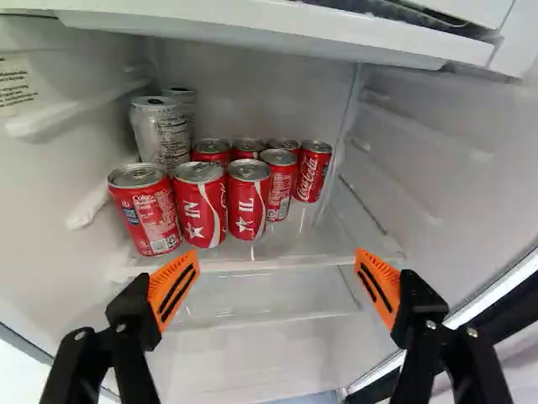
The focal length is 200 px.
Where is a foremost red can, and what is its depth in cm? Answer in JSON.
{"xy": [139, 185], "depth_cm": 19.6}
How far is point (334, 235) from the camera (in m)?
0.497
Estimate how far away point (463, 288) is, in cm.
22.4
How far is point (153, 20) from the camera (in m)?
0.126
